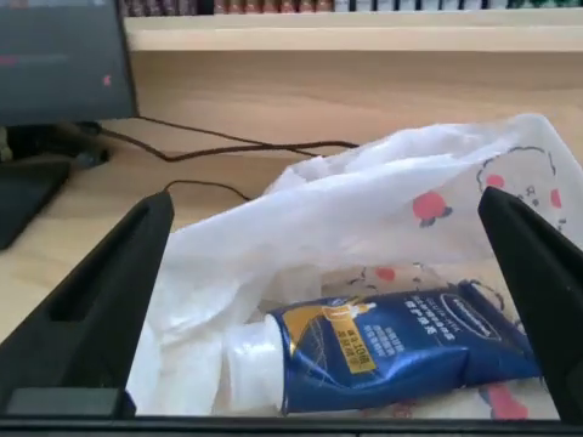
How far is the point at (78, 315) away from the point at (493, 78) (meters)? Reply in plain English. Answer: The Euclidean distance from the point at (78, 315) to the point at (493, 78) measures 0.441 meters.
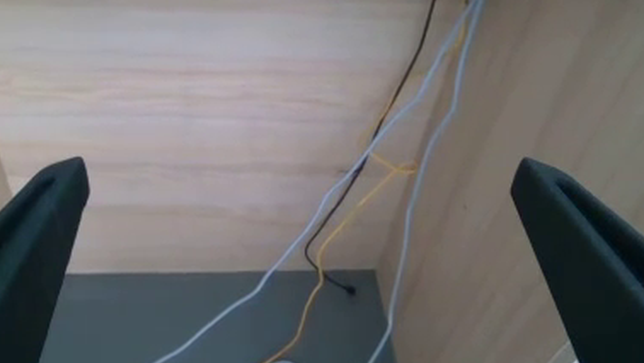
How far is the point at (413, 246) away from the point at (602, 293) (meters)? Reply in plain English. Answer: The Euclidean distance from the point at (413, 246) to the point at (602, 293) measures 0.949 meters.
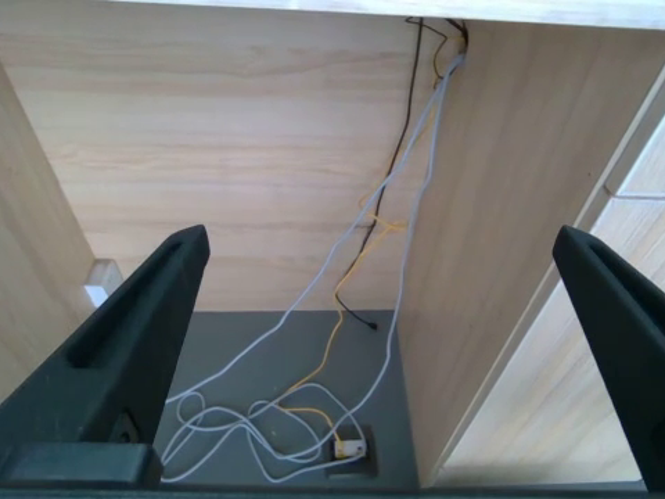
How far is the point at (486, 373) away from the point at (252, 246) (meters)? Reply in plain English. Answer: The Euclidean distance from the point at (486, 373) to the point at (252, 246) measures 0.610 meters.
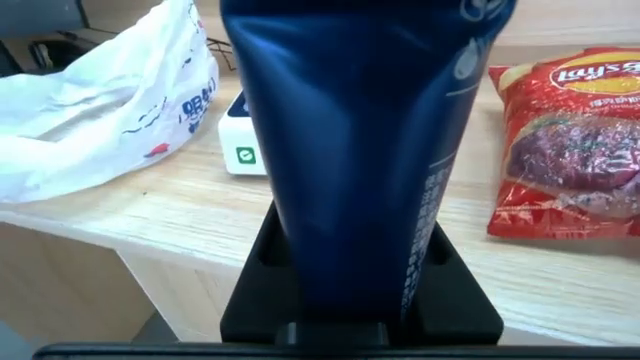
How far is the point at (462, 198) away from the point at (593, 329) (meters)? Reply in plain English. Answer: The Euclidean distance from the point at (462, 198) to the point at (593, 329) measures 0.111 meters.
